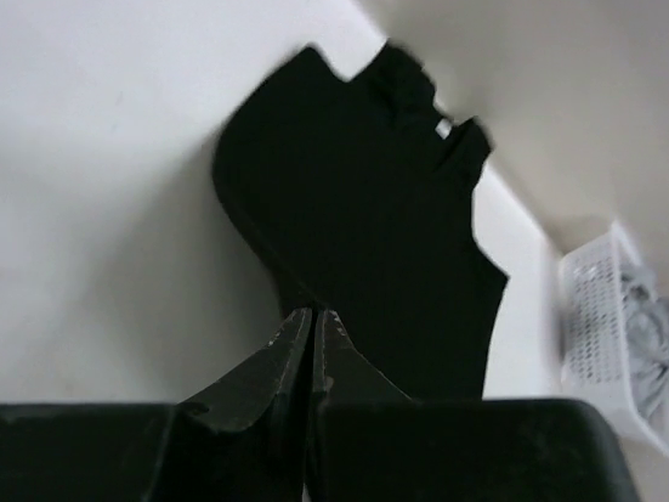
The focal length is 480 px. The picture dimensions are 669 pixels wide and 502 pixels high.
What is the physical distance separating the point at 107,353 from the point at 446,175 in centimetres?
47.7

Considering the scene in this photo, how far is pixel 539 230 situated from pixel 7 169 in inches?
31.08

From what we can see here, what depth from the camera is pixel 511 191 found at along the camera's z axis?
0.79 m

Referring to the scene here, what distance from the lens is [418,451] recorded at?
31mm

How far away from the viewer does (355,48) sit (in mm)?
556

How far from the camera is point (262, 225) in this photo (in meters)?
0.39

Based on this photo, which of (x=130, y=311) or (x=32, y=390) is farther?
(x=130, y=311)

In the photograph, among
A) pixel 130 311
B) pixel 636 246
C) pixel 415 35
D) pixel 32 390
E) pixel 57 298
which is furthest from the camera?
pixel 636 246

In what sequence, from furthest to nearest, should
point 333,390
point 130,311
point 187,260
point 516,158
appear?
point 516,158
point 187,260
point 130,311
point 333,390

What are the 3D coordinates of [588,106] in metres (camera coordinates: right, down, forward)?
(0.349, -0.198, 0.657)

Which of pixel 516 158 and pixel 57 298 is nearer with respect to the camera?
pixel 57 298

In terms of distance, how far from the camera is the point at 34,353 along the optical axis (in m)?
0.25

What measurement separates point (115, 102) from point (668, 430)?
3.124 ft

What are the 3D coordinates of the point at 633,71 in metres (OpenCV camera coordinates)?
(0.375, -0.225, 0.601)

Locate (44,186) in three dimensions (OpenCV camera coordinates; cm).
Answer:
(-17.3, -3.8, 28.0)

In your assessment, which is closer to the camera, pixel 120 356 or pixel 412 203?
pixel 120 356

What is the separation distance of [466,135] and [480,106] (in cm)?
5.7

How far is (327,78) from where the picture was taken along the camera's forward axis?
501 millimetres

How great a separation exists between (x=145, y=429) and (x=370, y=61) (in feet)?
1.95

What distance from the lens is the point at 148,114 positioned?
1.124ft

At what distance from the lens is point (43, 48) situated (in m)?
0.30

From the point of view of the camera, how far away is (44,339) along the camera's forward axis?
259 mm

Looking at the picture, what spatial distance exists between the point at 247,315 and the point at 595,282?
25.90 inches
